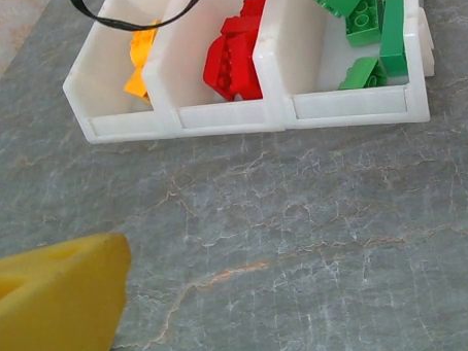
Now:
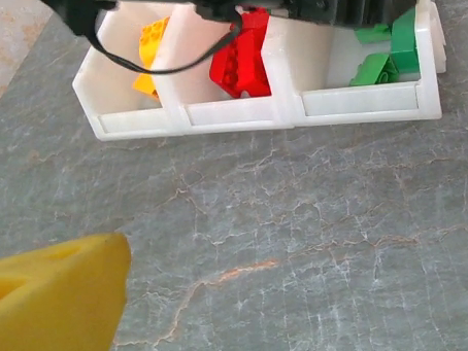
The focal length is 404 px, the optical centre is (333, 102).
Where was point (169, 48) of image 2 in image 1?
[161, 51]
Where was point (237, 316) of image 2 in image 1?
[228, 317]
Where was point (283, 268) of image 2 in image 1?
[274, 269]
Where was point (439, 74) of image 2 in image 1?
[427, 78]
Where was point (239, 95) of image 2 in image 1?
[233, 98]
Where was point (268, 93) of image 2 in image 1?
[259, 96]
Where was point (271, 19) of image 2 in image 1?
[261, 23]
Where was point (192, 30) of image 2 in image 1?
[183, 33]
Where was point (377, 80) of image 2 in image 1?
[366, 84]
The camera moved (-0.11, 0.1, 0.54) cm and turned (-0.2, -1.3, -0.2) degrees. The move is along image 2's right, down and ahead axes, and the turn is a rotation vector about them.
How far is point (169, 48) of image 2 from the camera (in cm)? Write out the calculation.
Match in image 1: (161, 51)
Lens distortion: small
Corrected for the turn = (161, 51) rotated by (0.2, 1.3, 0.2) degrees = (172, 49)
Parallax in x = 172 − 169 = 3 px, too small to triangulate
Depth ≈ 36.8 cm
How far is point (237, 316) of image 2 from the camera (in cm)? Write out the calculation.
Match in image 1: (228, 317)
Lens distortion: small
Corrected for the turn = (228, 317) rotated by (0.2, 1.3, 0.2) degrees = (237, 314)
Parallax in y = 314 − 316 = -2 px, too small to triangulate
Depth ≈ 30.4 cm
